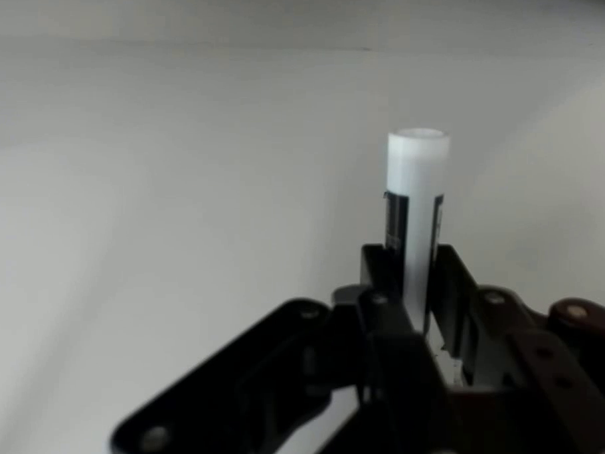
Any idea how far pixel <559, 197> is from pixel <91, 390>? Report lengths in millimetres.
286 mm
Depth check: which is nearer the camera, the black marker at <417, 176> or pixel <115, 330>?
The black marker at <417, 176>
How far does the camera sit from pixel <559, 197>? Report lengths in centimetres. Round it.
30 cm
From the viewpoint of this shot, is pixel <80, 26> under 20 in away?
No
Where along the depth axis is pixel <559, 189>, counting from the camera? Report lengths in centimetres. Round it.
31 cm
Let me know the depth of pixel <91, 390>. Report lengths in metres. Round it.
0.22 m
